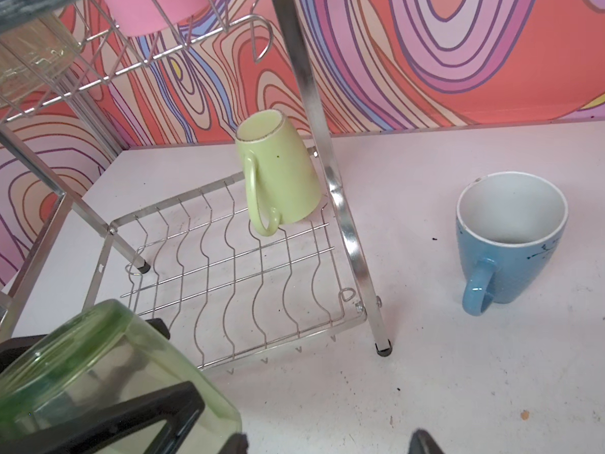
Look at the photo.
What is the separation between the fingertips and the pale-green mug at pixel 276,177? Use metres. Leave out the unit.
0.306
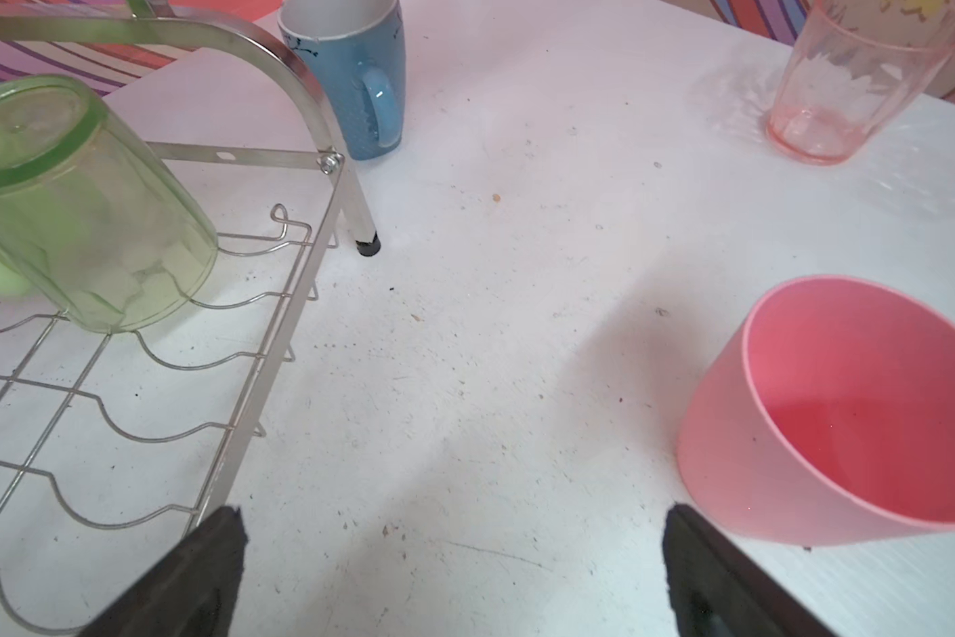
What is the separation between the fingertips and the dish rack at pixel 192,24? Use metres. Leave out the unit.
0.225
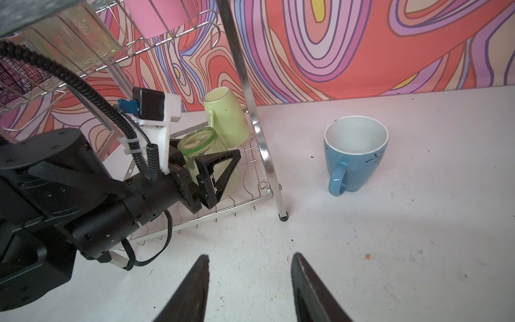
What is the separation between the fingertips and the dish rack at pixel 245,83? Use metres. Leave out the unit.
0.190
